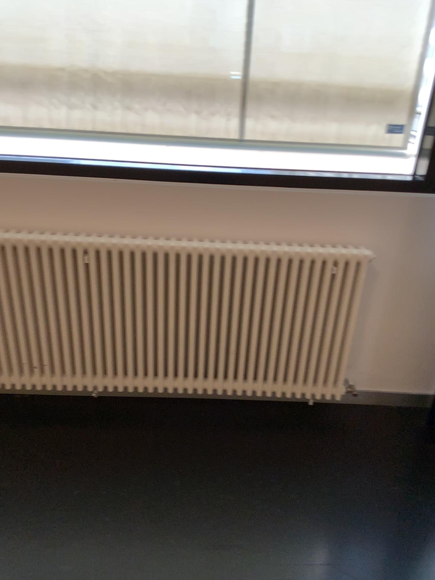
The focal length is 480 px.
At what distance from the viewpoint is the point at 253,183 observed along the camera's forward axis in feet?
6.35

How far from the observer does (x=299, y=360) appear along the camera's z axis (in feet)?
7.41

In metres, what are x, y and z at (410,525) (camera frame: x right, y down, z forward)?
(0.72, 0.90, 1.79)

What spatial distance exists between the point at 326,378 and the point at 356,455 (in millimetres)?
385

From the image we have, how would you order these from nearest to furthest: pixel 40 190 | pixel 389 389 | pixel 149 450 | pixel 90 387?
pixel 40 190
pixel 149 450
pixel 90 387
pixel 389 389

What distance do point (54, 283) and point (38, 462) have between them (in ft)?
2.39

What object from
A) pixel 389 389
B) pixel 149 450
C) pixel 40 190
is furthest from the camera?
pixel 389 389

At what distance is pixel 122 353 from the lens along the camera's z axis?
2.17 m

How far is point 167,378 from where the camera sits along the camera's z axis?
2229mm

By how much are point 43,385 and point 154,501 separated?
0.76m

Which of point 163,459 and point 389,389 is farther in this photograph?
point 389,389

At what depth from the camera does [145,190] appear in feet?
6.38

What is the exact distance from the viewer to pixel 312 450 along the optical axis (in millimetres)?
2104

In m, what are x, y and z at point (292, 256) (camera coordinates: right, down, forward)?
(0.31, -0.11, 1.99)

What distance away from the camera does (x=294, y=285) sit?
2.10 metres

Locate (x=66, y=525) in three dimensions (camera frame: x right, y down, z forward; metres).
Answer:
(-0.53, 0.85, 1.69)

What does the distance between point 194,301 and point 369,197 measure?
0.87 meters

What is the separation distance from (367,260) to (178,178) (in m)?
0.89

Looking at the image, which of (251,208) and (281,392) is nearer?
(251,208)

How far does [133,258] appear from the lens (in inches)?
78.8

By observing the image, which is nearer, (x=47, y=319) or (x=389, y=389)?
(x=47, y=319)

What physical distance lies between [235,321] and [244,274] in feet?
0.81

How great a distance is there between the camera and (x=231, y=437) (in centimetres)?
215
